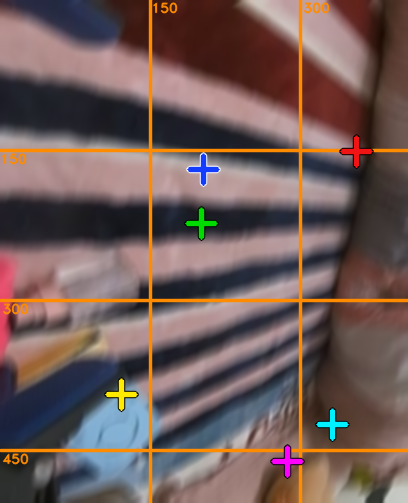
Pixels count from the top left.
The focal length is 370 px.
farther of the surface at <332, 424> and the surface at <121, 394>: The surface at <332, 424>.
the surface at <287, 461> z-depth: 0.610 metres.
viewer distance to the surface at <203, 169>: 0.303 metres.
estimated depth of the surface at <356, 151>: 0.523 metres.
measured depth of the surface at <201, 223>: 0.322 metres.
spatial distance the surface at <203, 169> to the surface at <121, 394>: 0.198 metres.
